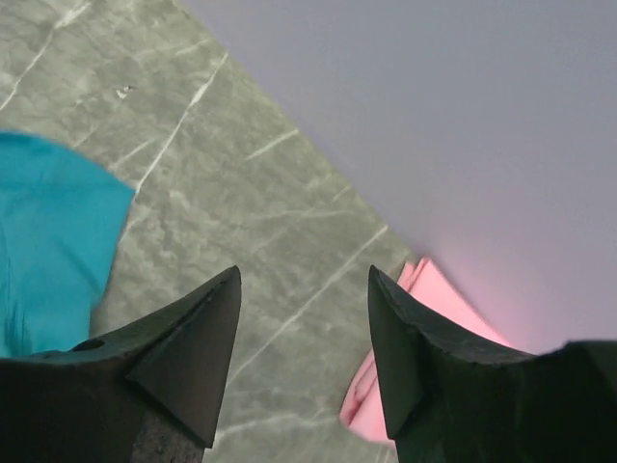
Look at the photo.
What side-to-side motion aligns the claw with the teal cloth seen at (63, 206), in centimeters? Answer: 17.3 to the left
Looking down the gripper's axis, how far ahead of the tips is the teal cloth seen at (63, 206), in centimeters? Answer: 9.8
